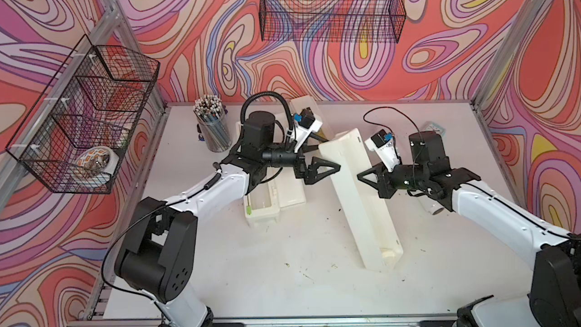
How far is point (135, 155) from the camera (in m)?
1.10
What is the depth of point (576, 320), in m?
0.43
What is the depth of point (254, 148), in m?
0.70
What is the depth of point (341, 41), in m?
1.09
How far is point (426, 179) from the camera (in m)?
0.67
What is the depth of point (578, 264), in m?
0.47
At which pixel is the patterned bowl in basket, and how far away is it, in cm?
(103, 158), 74.1 cm
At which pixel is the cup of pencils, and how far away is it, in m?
(210, 111), 0.954 m
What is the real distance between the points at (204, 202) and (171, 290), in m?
0.13
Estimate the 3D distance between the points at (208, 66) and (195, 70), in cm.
4.6
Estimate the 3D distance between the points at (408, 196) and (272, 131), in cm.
34.3
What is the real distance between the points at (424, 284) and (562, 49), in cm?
69.8
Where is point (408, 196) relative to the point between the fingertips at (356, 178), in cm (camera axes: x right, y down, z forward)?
10.4, 3.2, -8.1
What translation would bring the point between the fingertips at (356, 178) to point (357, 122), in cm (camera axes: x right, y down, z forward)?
-1.3, -13.7, -9.3
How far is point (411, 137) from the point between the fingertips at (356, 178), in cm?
19.2
